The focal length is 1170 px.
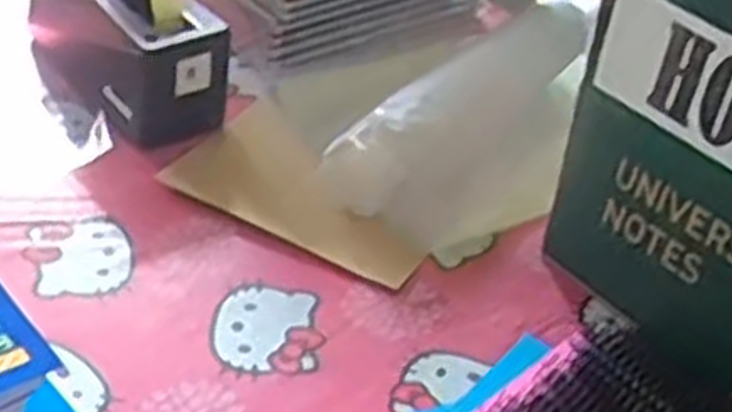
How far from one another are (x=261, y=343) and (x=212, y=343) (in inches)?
1.22

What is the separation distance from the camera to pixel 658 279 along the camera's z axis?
0.77 meters

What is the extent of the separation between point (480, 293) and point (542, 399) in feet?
0.38

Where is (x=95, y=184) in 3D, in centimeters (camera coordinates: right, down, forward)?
(-20.1, -1.6, 85.4)

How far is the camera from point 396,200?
84.6cm

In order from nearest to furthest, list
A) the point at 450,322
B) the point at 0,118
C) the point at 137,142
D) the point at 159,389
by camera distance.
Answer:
the point at 159,389 < the point at 450,322 < the point at 137,142 < the point at 0,118

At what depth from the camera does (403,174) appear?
2.772ft

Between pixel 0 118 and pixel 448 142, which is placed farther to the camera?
pixel 0 118

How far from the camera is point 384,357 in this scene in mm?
752

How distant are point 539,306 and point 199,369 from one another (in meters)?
0.24

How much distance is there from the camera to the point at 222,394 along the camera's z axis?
70.3 cm

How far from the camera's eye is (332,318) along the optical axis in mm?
776

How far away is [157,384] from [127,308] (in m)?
0.07

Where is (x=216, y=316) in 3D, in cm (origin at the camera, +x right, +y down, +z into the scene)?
(-9.8, 7.3, 75.7)

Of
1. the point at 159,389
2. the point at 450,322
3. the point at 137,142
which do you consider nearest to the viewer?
the point at 159,389

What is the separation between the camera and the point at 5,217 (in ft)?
2.67

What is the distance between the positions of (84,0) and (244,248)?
9.88 inches

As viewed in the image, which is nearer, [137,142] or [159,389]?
[159,389]

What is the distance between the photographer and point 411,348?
75.6cm

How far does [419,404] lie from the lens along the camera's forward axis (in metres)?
0.72

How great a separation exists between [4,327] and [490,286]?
410 mm

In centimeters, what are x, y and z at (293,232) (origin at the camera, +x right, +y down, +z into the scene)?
(-5.4, 2.0, 87.6)

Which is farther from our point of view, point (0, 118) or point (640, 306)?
point (0, 118)
